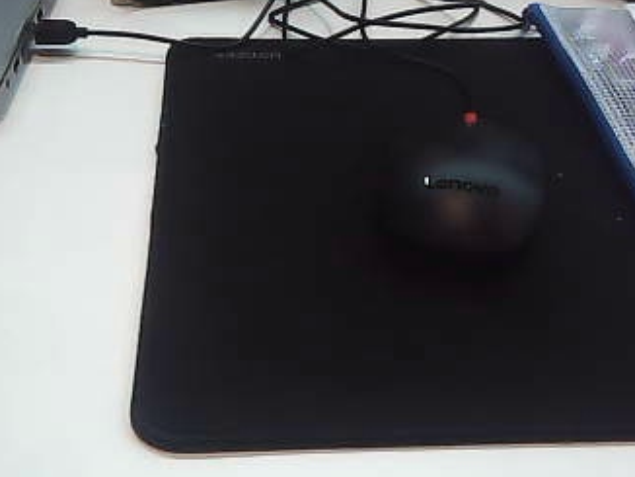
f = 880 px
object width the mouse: 5.7 cm
